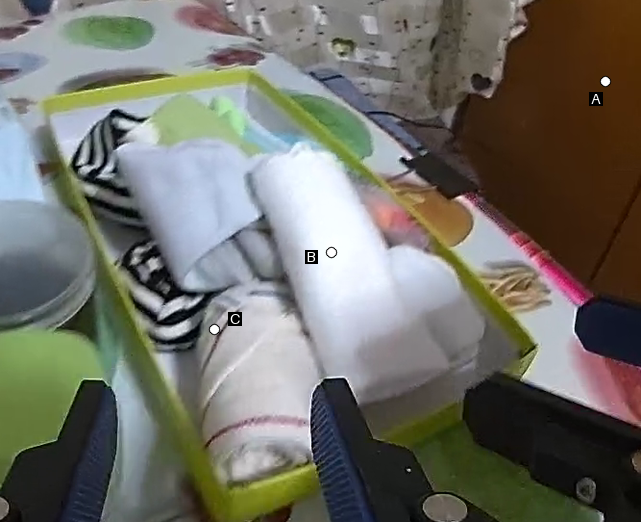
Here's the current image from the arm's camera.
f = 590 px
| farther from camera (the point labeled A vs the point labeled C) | point labeled A |
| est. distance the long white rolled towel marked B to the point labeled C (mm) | 50 |
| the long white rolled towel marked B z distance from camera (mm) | 216 |
